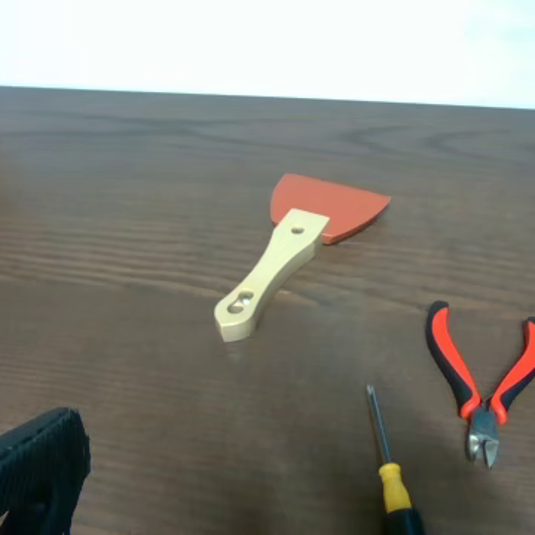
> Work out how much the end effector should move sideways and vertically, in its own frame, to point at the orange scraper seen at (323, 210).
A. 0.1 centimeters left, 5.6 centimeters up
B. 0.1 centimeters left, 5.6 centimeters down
B.
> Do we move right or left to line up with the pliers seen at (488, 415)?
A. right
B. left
A.
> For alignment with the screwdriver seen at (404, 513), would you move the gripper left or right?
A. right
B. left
A.
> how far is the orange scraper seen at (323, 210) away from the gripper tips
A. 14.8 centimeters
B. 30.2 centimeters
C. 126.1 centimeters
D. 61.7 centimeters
B.
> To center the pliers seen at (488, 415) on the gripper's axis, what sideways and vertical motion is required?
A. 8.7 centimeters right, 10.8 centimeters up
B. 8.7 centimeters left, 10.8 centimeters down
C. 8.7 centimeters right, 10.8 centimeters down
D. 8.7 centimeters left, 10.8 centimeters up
C.
